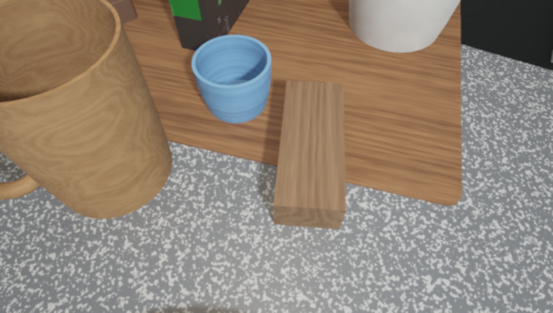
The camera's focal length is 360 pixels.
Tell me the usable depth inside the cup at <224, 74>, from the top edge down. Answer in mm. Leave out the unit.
38

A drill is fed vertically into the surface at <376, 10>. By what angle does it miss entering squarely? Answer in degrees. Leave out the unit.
84

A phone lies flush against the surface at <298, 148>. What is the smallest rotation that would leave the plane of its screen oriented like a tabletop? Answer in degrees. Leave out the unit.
0

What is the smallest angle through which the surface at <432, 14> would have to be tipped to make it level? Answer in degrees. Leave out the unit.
84

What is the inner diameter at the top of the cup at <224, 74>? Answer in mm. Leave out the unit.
50

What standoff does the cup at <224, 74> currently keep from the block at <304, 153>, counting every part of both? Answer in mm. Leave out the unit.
12

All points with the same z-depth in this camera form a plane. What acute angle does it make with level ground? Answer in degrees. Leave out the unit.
35

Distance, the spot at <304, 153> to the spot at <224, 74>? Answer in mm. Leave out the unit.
108

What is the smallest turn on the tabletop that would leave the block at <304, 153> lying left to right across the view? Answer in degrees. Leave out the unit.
85

